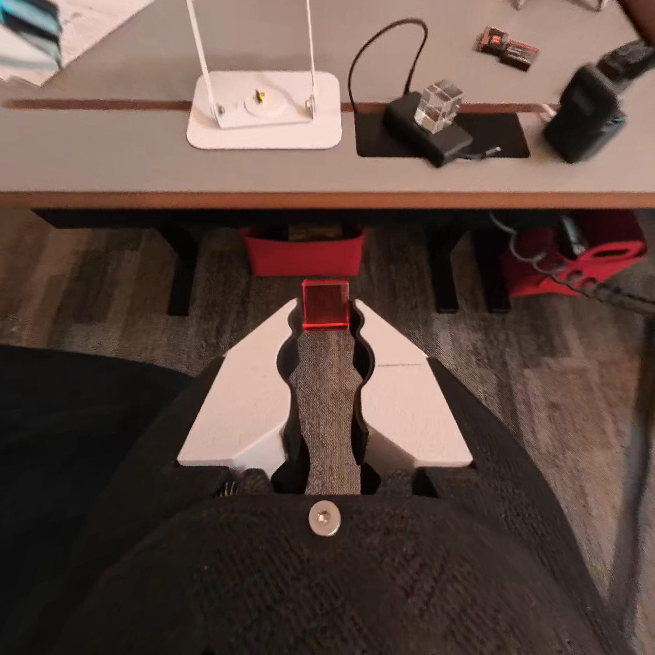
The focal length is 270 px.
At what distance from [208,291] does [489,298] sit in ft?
3.63

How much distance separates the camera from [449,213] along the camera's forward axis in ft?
1.57

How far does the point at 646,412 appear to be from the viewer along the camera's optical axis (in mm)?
968

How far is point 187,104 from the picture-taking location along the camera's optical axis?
1.402 ft

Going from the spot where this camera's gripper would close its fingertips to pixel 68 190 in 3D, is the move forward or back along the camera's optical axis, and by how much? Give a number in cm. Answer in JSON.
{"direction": "forward", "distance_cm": 21.6}

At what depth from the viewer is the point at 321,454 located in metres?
0.91

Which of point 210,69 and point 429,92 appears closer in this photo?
point 429,92

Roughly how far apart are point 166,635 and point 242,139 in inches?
19.29

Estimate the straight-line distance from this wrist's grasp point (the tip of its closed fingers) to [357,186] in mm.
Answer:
294

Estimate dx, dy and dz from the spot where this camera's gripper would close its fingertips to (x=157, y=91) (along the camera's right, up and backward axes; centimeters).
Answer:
(-26.8, 35.9, -28.1)

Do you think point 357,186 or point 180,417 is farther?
point 357,186

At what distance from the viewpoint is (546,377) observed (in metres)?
1.00

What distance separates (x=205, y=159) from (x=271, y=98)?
0.14 meters

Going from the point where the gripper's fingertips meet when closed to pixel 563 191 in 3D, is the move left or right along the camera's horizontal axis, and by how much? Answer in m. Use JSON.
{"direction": "right", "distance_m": 0.329}

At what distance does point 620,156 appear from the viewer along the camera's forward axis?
404 millimetres

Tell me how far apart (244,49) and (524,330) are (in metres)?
1.19

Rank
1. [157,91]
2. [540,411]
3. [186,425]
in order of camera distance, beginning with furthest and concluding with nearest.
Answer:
[540,411] > [157,91] > [186,425]

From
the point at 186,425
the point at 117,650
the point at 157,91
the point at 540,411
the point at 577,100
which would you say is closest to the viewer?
the point at 117,650

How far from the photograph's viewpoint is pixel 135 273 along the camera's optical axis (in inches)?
43.91

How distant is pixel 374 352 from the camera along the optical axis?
0.319 feet

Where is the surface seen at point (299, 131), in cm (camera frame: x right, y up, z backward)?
(-4.2, 29.0, -40.7)

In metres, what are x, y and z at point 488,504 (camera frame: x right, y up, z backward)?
(0.033, -0.036, -0.056)

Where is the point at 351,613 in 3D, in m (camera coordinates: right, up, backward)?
(0.003, -0.041, -0.040)

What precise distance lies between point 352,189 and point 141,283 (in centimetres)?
106.4

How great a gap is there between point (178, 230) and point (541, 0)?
1.09 m

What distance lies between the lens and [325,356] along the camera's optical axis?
1017 mm

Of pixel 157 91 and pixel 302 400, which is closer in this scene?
pixel 157 91
